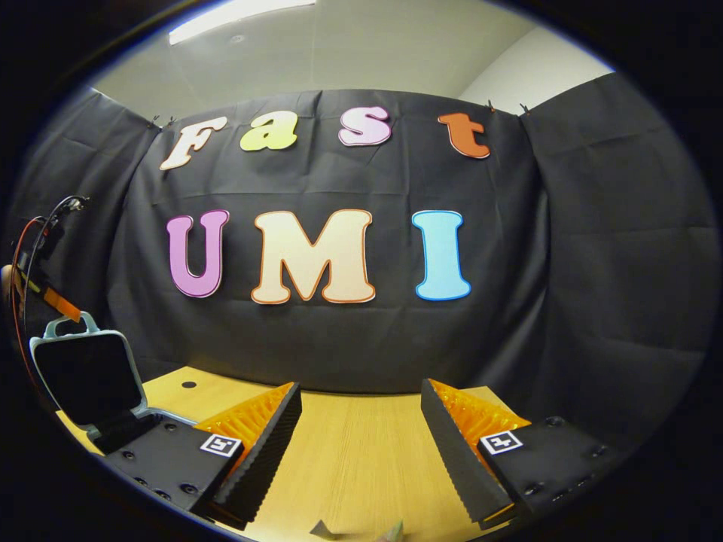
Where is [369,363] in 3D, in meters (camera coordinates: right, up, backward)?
(0.023, -0.305, -0.655)

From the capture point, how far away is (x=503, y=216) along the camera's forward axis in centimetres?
67.7

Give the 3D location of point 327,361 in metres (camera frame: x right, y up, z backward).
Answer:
(-0.101, -0.302, -0.655)

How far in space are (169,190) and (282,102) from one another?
23.66 inches

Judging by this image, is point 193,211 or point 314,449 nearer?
point 314,449

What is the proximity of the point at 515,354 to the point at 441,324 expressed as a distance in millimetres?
338

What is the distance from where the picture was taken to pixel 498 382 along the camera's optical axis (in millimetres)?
662

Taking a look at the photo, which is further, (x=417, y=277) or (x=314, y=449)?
(x=417, y=277)

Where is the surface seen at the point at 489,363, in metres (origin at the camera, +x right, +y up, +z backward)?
(0.436, -0.352, -0.676)

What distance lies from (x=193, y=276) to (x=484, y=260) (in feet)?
3.015

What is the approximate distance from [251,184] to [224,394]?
76.2cm

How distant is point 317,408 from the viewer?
0.576 metres

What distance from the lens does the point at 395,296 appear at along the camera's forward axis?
2.164 feet

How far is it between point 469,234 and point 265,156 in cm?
73.1

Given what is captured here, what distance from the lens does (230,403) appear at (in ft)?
1.715

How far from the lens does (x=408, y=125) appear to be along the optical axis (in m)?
0.712

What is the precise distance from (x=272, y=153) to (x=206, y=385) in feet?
2.995

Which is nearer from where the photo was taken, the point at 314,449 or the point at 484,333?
the point at 314,449

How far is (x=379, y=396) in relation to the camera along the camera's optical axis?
2.173 feet

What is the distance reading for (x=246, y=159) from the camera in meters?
0.685

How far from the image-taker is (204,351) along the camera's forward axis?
64.7cm
